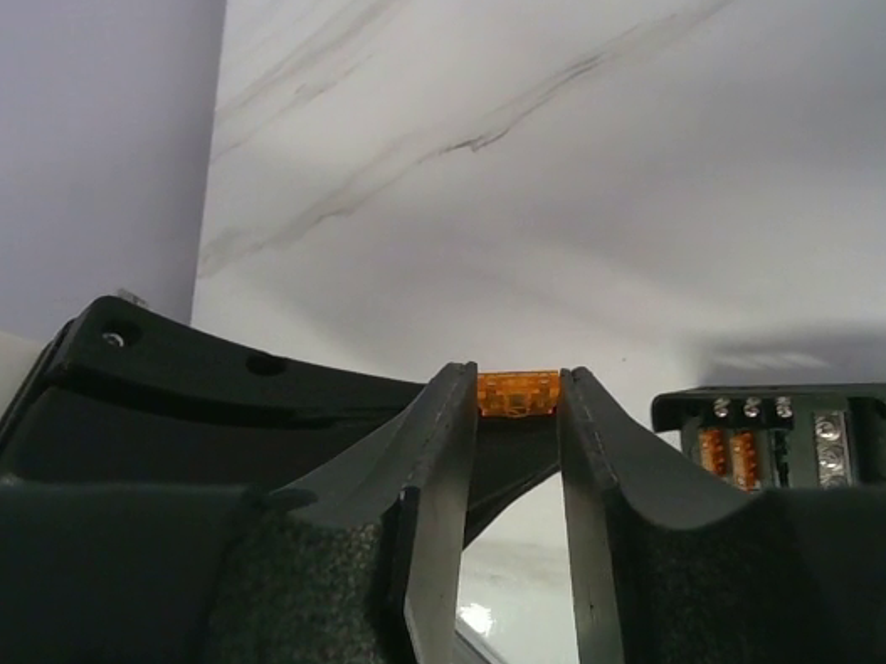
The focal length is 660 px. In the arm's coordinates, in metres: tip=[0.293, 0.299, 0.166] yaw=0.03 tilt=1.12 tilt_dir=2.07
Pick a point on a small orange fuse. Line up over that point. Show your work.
Small orange fuse: at (518, 394)
Spot straight below the gripper: (519, 379)
Offset right in the picture ~ 0.000 m
Offset up in the picture ~ -0.004 m
Picture right, in the arm's axes = (cos(yaw), sin(yaw)) = (cos(0.03), sin(0.03)) = (1.000, 0.030)
Picture up, in the arm's axes = (-sin(yaw), cos(yaw)) = (-0.030, 1.000)
Move = offset right * picture right + offset up * picture up = 0.000 * (1.000, 0.030) + (-0.004) * (-0.030, 1.000) = (0.000, -0.004) m
Goal = tip + move = (0.293, 0.299) + (0.000, -0.004) = (0.293, 0.295) m
Distance to move = sqrt(0.000**2 + (-0.004)**2) = 0.004 m
Lined up before moving (within 0.02 m)? 0.004 < 0.02, so yes
